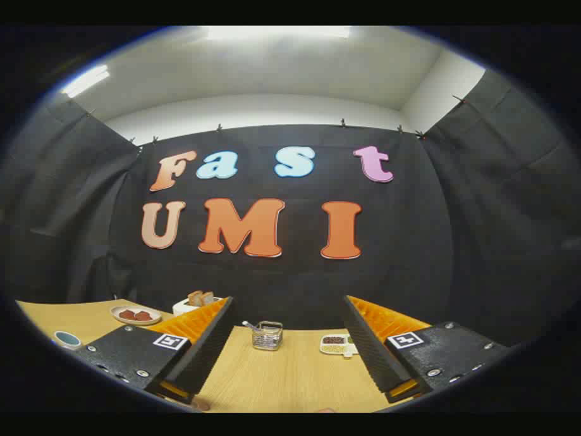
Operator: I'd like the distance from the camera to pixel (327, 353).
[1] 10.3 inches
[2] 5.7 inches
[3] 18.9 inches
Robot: [3]
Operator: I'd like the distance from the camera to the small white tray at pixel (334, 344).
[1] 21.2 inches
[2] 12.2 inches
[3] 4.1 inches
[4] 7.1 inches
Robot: [1]
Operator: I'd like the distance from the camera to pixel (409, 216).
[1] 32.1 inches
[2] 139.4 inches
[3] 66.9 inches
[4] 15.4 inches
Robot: [1]
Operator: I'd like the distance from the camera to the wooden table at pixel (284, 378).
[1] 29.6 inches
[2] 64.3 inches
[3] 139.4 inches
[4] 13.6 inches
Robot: [4]
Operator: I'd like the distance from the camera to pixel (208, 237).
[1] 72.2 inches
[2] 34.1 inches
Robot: [2]
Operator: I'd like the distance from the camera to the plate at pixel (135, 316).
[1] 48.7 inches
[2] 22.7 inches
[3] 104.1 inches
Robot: [2]
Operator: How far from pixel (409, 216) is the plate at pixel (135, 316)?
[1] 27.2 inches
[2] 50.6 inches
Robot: [2]
